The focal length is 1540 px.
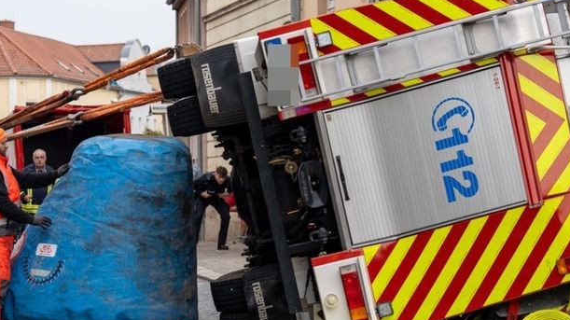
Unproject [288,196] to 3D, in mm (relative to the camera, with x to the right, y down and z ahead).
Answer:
(25, 244, 10310)

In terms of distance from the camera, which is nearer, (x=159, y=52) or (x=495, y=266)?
(x=495, y=266)

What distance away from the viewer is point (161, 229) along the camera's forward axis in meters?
11.3

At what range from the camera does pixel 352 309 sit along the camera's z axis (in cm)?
1006

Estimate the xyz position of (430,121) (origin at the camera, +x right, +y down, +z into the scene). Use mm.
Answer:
(950, -249, 10074)

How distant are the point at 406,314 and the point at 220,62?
2073mm

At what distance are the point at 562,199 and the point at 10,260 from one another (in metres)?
4.21

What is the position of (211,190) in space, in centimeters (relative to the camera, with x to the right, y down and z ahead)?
(-62, 26, 1288)

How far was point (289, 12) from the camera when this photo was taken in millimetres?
26825

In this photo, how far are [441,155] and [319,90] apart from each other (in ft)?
2.97

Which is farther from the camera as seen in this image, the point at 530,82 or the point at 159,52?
the point at 159,52

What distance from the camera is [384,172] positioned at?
10.1 metres

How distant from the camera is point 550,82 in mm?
10189

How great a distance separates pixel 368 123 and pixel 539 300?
168 centimetres

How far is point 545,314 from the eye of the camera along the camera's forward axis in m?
10.2

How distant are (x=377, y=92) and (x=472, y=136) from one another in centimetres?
68

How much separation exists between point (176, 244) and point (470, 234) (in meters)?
2.39

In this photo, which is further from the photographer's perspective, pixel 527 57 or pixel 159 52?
pixel 159 52

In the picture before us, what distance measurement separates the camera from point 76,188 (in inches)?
445

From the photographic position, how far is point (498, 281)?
33.2 ft

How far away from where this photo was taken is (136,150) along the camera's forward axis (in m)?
11.4
